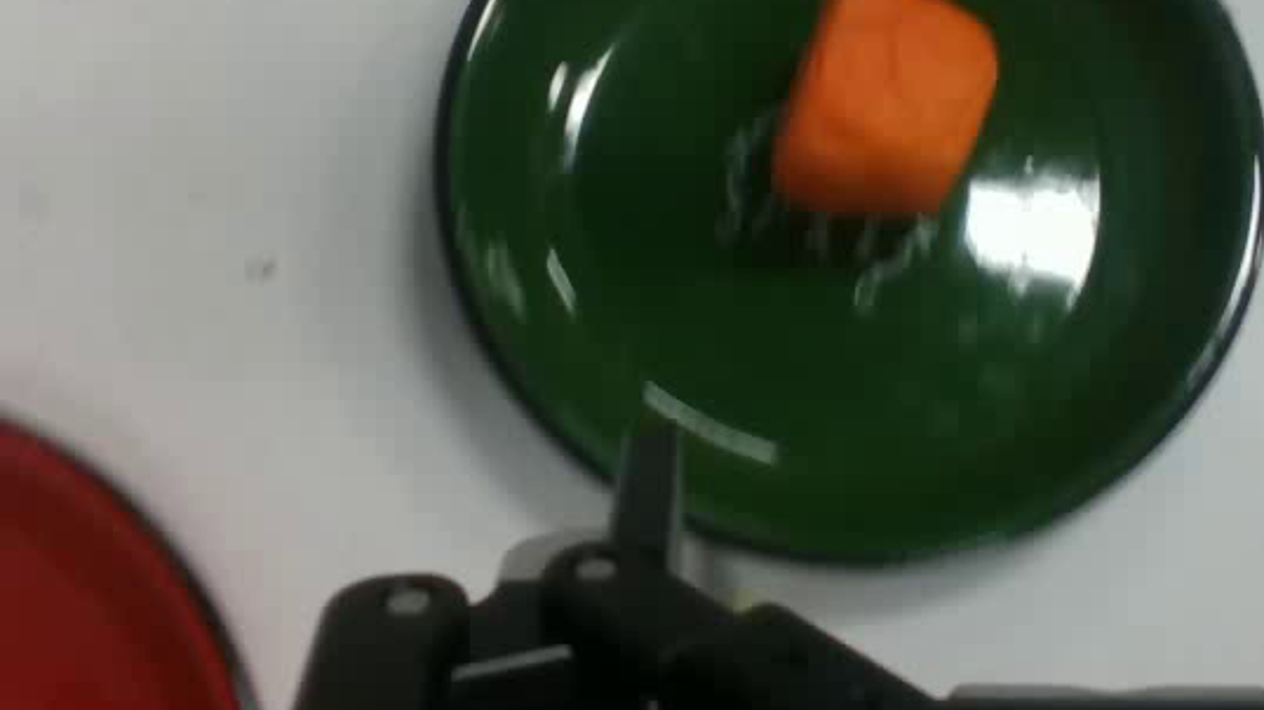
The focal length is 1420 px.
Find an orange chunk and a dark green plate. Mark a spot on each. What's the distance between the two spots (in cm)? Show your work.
Orange chunk: at (896, 83), depth ≈ 36.4 cm
Dark green plate: at (889, 389), depth ≈ 38.3 cm
Gap in the image plane ≈ 8.1 cm
Depth gap = 38.3 - 36.4 = 1.9 cm
Straight-line distance = √(gap in the image plane² + depth gap²) = √(8.1² + 1.9²) = 8.3 cm
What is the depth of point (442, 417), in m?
0.379
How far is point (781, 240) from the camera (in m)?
0.399
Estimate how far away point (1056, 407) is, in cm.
37.8
